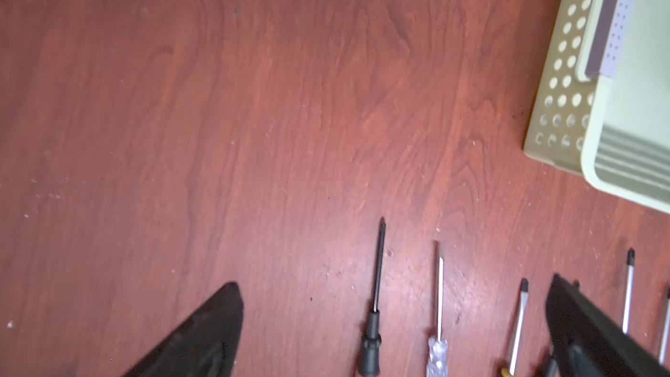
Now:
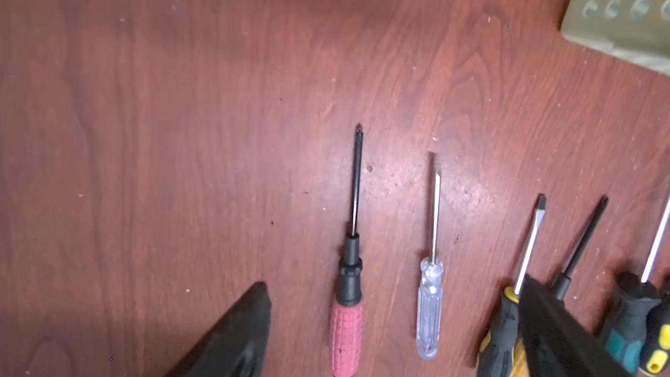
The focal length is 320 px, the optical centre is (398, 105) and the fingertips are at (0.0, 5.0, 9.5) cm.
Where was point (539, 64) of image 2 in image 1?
[511, 174]
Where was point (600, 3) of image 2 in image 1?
[545, 135]
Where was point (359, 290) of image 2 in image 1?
[377, 364]
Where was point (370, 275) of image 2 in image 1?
[386, 352]
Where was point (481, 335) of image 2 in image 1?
out of view
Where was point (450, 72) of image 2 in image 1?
[448, 179]
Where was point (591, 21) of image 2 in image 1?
[540, 147]
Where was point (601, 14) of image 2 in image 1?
[545, 143]
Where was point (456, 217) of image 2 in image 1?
[456, 298]
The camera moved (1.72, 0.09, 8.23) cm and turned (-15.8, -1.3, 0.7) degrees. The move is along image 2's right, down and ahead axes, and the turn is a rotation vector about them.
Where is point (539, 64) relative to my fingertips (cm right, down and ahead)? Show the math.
Match in image 1: (511, 174)
Lens distortion: small
Corrected for the turn = (511, 174) rotated by (15.8, 1.3, -0.7) degrees = (517, 83)
Parallax in x = 517 − 539 = -22 px
Pixels from centre = 517 − 398 = 119 px
Depth = (focal length × move right − pixels from centre × move ahead) / parallax = (320 × 1.72 − 119 × 8.23) / (-22) = (550.4 − 979.37) / (-22) = -428.97 / (-22) = 19.5 cm
Right of the camera = (x − centre x) × depth / focal length = (539 − 398) × 19.5 / 320 = 8.6 cm
Down from the camera = (y − centre y) × depth / focal length = (64 − 105) × 19.5 / 320 = -2.5 cm
From the fingertips = (right, down, depth) − fingertips = (8.6, -2.5, 19.5) − (0.0, 5.0, 9.5) = (8.6, -7.5, 10.0) cm
Is that point where the fingertips would close? no
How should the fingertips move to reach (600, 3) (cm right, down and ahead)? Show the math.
Match in image 1: (545, 135)
Lens distortion: small
Corrected for the turn = (545, 135) rotated by (15.8, 1.3, -0.7) degrees = (556, 44)
Parallax in x = 556 − 600 = -44 px
Pixels from centre = 556 − 398 = 158 px
Depth = (focal length × move right − pixels from centre × move ahead) / parallax = (320 × 1.72 − 158 × 8.23) / (-44) = (550.4 − 1300.34) / (-44) = -749.94 / (-44) = 17.0 cm
Right of the camera ≈ 10.8 cm
Down from the camera ≈ -5.1 cm
From the fingertips = (right, down, depth) − fingertips = (10.8, -5.1, 17.0) − (0.0, 5.0, 9.5) = (10.8, -10.1, 7.5) cm
Is that point where the fingertips would close? no
